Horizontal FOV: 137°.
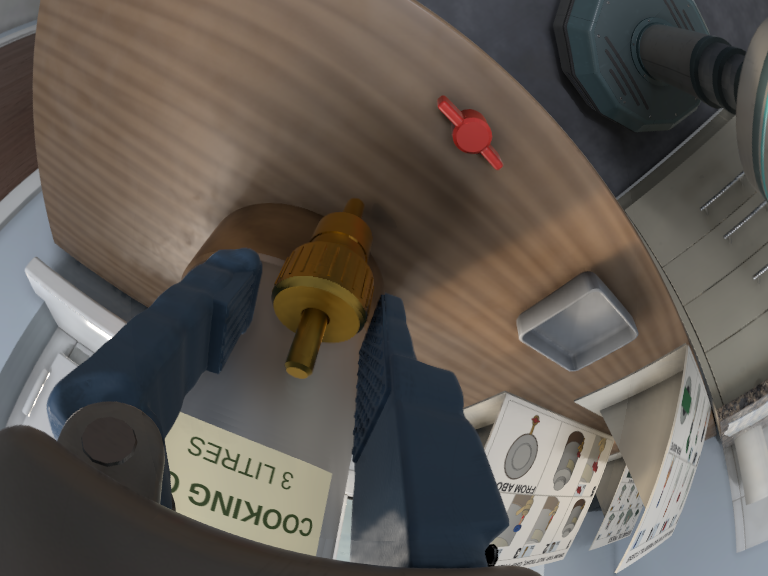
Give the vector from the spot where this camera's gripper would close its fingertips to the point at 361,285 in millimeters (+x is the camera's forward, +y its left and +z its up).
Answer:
(-25, 1, 17)

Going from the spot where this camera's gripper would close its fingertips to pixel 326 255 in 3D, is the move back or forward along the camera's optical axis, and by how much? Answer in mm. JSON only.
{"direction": "back", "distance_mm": 28}

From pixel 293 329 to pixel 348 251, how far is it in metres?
0.040

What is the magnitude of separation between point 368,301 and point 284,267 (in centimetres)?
3.6

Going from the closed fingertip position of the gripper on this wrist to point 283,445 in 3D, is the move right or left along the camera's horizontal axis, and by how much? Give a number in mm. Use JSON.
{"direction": "left", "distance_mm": 41}

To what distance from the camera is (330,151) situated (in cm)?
19.7

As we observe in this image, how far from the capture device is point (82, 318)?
0.924ft

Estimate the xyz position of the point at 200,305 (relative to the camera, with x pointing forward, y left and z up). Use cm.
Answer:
(8.0, 5.1, -0.5)

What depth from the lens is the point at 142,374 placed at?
4.9 cm

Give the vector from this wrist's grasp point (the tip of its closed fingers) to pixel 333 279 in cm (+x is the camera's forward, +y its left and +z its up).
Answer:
(-3.4, 1.0, 1.9)

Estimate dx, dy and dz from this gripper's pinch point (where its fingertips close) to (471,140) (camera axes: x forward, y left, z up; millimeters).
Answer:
(16, -55, 96)

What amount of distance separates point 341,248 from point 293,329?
0.128 ft

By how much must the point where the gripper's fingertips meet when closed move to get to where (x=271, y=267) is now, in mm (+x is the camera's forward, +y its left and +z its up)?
(48, 63, 28)

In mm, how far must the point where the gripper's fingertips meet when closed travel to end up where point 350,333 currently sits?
20

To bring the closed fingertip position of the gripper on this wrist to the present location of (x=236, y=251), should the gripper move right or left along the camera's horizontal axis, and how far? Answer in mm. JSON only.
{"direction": "left", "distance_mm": 50}

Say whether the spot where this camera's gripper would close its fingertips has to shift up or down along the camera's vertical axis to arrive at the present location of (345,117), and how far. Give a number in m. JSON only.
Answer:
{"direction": "up", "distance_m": 0.120}

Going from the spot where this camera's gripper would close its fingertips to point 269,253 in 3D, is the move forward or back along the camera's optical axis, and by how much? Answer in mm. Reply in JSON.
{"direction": "forward", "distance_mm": 51}

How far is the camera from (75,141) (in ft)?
0.623

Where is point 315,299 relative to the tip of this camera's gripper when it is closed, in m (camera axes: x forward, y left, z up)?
(-0.032, 0.017, 0.012)

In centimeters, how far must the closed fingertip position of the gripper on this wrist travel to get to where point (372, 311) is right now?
9.7
